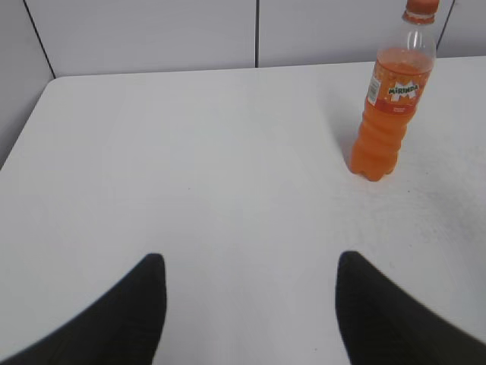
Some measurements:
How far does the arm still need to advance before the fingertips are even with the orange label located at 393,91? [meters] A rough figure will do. Looks like 0.33 meters.
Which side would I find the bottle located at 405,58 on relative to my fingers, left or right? Right, as far as I can tell.
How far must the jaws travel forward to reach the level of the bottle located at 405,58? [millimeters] About 318 millimeters.
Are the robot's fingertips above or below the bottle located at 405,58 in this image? In the image, the robot's fingertips are below the bottle located at 405,58.
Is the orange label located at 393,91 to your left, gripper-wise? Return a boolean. False
